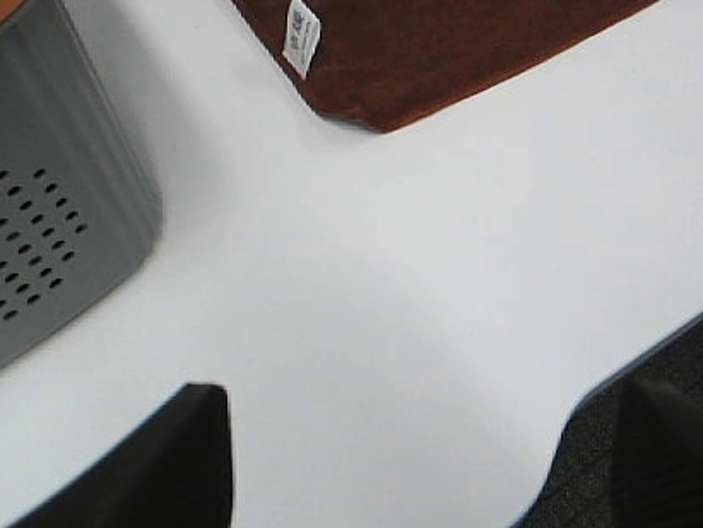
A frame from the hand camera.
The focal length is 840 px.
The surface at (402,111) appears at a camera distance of 435 millimetres.
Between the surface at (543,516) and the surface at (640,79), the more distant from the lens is the surface at (543,516).
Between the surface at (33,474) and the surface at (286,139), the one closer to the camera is the surface at (33,474).
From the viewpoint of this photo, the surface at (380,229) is 405 millimetres away.
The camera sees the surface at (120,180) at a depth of 355 millimetres.
